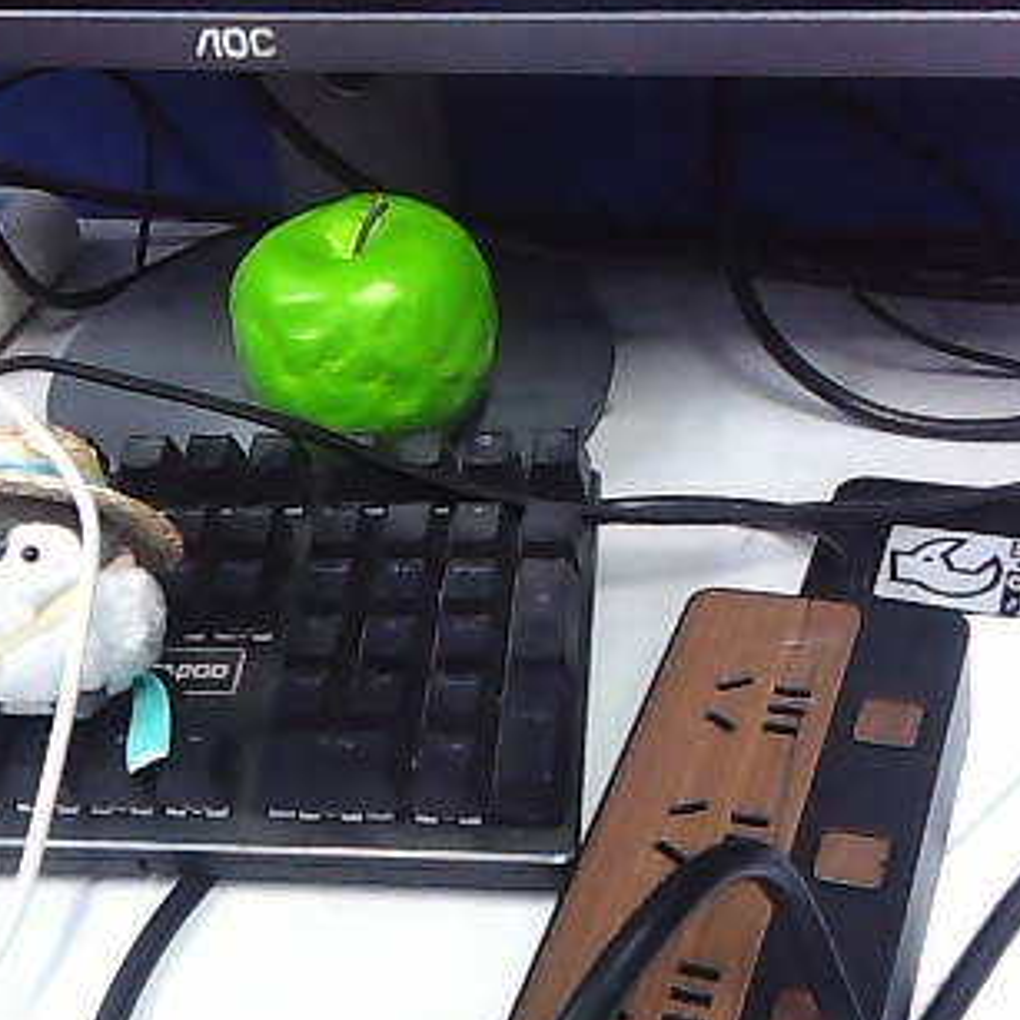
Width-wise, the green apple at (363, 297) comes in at 7.8 centimetres.
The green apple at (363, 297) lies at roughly 43.2 centimetres from the camera.
